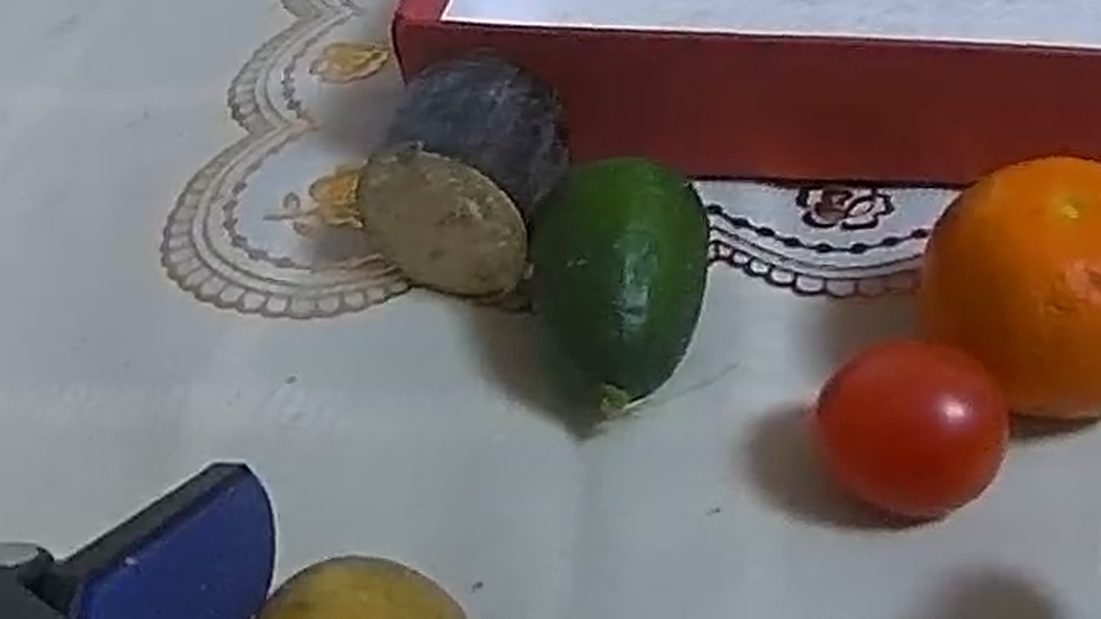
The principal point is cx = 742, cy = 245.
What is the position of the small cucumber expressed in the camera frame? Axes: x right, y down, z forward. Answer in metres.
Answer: (-0.012, 0.010, 0.190)
